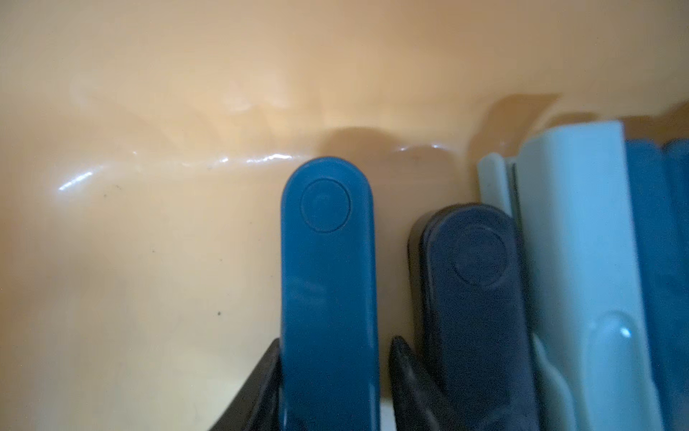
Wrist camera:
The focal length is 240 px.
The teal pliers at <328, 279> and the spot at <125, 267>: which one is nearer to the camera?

The teal pliers at <328, 279>.

